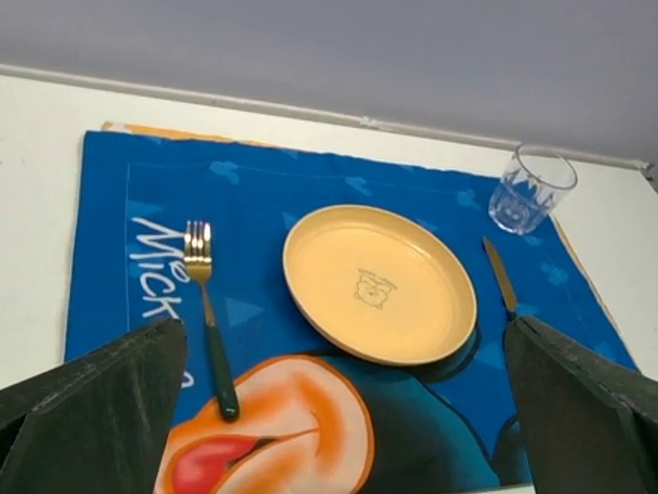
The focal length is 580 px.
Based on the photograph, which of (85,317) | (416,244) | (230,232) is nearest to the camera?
(85,317)

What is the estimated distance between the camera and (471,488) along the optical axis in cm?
46.1

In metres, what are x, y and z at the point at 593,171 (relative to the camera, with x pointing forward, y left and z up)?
(0.893, -0.416, 0.119)

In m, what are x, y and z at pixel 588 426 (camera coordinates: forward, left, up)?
(0.094, -0.043, -0.030)

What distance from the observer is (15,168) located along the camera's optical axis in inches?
21.86

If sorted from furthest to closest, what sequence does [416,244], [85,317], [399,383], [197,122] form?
[197,122] → [416,244] → [399,383] → [85,317]

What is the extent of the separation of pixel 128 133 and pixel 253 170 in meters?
0.135

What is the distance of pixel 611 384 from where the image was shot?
9.2 centimetres

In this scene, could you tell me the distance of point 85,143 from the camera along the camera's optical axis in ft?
1.966

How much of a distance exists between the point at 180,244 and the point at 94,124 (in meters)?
0.188

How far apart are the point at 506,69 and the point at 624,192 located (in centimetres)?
28.3

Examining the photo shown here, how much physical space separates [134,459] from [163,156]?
1.746 ft

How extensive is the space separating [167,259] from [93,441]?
439 millimetres

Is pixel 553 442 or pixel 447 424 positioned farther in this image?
pixel 447 424

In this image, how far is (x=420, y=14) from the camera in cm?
70.6

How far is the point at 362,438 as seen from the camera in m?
0.463

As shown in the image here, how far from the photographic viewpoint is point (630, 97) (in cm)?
86.2

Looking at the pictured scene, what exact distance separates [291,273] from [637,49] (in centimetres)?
61.4

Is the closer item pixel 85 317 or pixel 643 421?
pixel 643 421

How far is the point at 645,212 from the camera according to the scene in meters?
0.859

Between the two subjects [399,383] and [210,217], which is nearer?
[399,383]

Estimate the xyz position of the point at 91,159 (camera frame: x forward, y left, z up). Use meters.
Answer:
(0.585, 0.231, 0.085)

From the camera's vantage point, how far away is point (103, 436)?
0.107 metres
